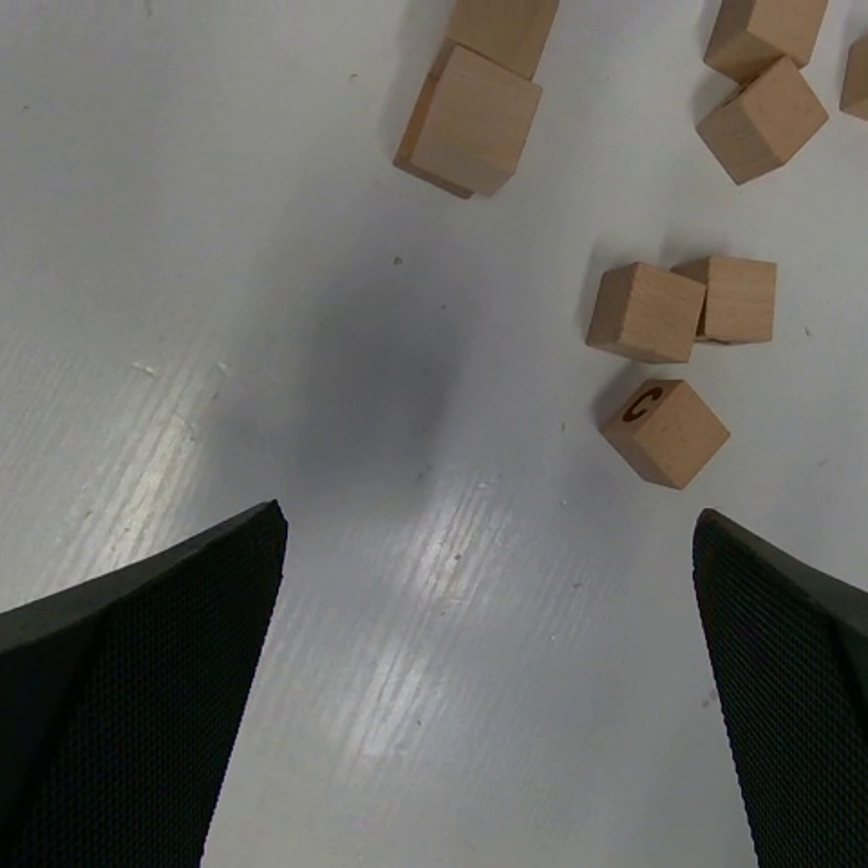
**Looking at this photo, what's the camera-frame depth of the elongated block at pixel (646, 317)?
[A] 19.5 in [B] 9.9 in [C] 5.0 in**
[B] 9.9 in

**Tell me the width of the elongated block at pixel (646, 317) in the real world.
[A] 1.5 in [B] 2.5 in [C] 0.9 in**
[A] 1.5 in

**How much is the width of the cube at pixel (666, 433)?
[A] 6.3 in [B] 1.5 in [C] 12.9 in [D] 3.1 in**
[B] 1.5 in

